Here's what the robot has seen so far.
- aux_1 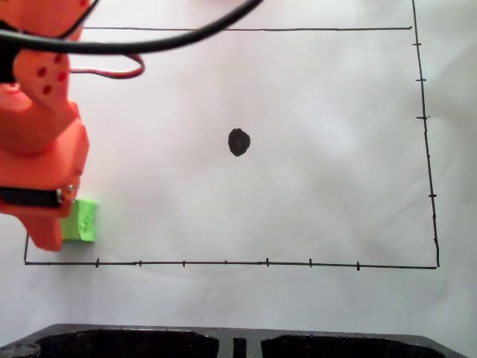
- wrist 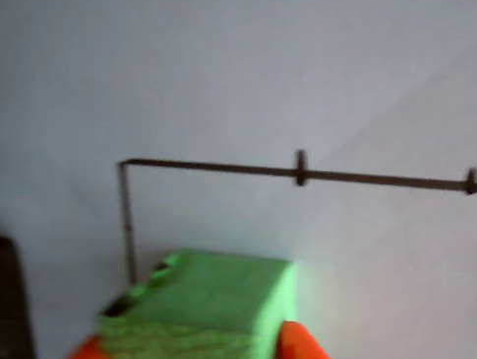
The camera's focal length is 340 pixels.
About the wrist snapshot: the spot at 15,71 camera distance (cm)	12.6
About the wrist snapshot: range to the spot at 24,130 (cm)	13.1
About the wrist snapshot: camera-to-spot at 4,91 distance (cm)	13.0
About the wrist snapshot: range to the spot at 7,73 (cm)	12.7
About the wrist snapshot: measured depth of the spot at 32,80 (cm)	12.3
